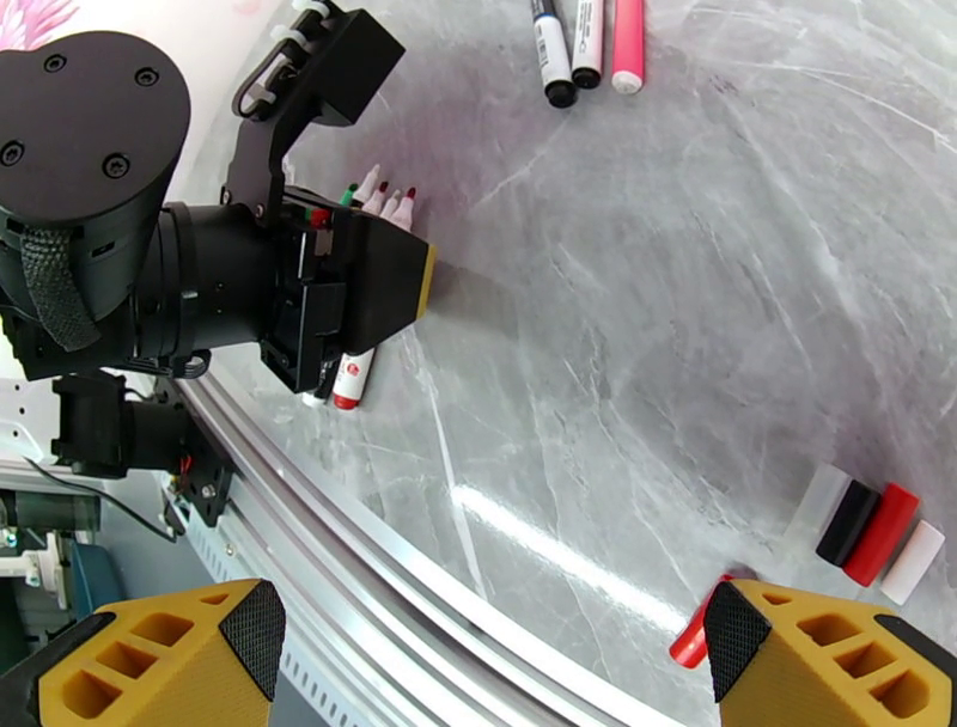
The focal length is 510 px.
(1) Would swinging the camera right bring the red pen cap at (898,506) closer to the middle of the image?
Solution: Yes.
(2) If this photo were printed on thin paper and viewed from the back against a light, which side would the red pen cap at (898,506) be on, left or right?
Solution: Left.
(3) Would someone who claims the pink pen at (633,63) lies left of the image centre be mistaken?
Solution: Yes.
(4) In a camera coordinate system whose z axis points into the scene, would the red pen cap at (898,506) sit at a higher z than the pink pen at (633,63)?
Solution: No.
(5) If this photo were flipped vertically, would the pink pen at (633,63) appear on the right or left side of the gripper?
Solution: Right.
